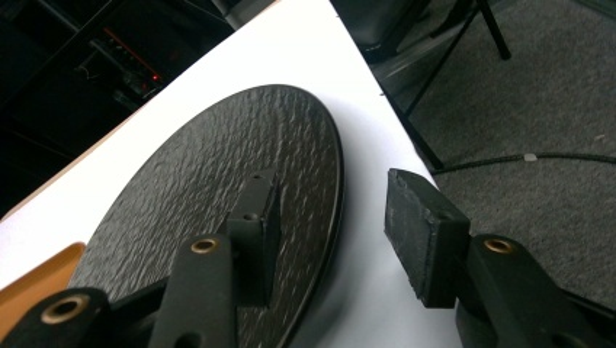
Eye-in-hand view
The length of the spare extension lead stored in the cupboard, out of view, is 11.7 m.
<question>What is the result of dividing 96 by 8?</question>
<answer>Twelve</answer>
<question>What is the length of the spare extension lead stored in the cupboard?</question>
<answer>The spare extension lead is 11.7 m long.</answer>
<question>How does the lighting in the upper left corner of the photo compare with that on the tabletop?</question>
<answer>The upper left corner is in deep shadow, whereas the tabletop is brightly lit.</answer>
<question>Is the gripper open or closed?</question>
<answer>It is open.</answer>
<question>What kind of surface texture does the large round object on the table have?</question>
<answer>It has a rough, rippled texture resembling slate.</answer>
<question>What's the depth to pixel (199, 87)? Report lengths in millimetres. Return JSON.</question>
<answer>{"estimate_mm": 358}</answer>
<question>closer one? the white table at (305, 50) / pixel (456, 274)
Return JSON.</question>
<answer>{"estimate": "pixel (456, 274)"}</answer>
